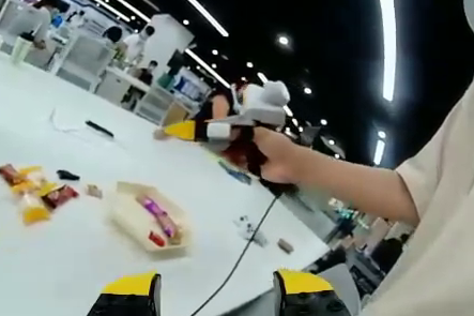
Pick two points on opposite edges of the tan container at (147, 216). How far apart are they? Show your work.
True size ≈ 21.2 cm
Edge pixels: (113, 190), (189, 247)
Size in pixels = √((189 − 113)² + (247 − 190)²) = 95 px
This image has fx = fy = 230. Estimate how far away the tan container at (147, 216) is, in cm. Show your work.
Depth = focal length × true size ÷ size in pixels = 230 × 21.2 ÷ 95 = 51.3 cm
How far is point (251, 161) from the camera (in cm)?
37.8
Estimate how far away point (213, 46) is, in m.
5.217
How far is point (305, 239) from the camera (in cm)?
133.3
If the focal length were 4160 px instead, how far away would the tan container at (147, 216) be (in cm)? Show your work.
Depth = focal length × true size ÷ size in pixels = 4160 × 21.2 ÷ 95 = 928.3 cm
